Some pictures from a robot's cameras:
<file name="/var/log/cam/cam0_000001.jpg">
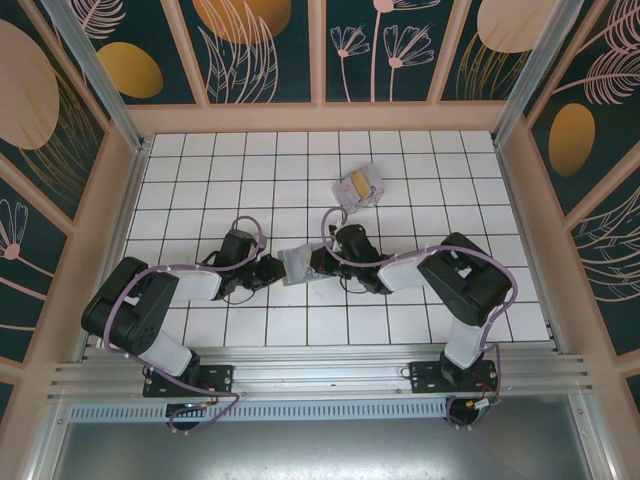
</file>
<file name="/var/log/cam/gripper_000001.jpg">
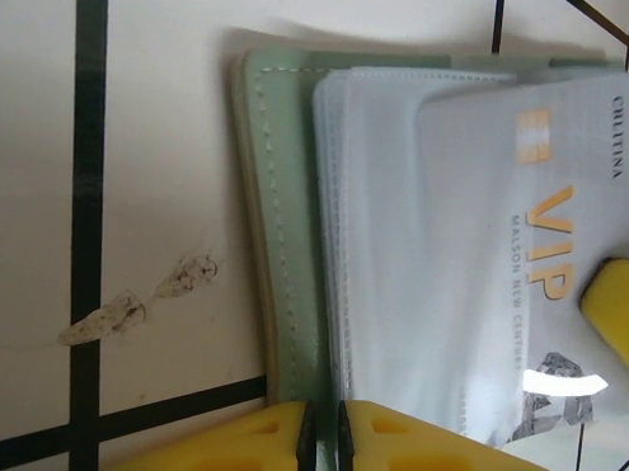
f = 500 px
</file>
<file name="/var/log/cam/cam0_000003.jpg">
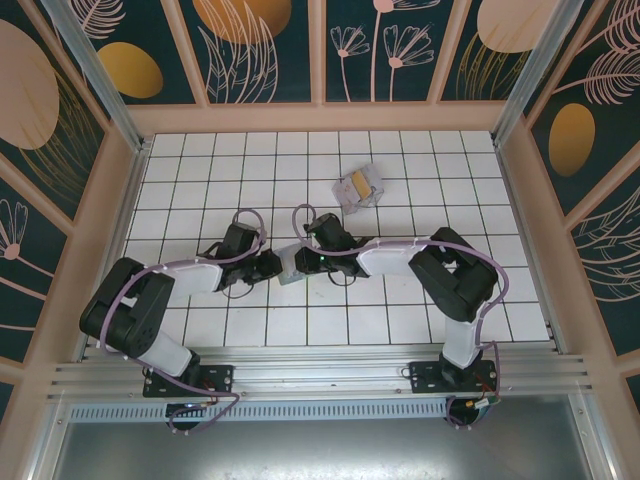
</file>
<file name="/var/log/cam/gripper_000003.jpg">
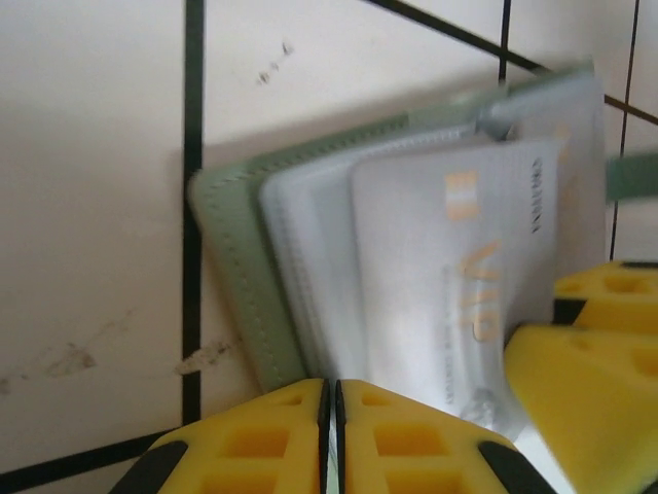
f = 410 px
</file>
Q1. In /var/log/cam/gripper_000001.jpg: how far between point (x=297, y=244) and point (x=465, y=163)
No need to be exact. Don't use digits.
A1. four centimetres

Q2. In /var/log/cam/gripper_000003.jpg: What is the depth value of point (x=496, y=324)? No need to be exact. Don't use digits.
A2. eleven centimetres

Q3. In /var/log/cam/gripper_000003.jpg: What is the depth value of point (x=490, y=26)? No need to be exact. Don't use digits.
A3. thirteen centimetres

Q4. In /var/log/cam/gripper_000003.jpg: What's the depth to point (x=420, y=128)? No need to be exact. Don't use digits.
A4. eleven centimetres

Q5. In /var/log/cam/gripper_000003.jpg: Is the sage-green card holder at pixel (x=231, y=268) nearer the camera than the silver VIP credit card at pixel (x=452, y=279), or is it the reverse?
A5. the sage-green card holder

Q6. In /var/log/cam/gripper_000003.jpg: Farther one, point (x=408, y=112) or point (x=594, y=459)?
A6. point (x=408, y=112)

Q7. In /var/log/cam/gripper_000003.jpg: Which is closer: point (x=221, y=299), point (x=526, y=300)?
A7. point (x=221, y=299)

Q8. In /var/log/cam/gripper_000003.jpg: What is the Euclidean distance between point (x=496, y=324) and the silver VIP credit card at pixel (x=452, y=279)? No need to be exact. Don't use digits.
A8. two centimetres

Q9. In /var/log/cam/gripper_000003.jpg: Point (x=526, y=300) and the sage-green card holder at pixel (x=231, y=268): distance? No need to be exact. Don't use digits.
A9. eight centimetres

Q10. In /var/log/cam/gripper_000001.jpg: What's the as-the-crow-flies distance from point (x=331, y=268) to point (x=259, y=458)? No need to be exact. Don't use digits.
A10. three centimetres

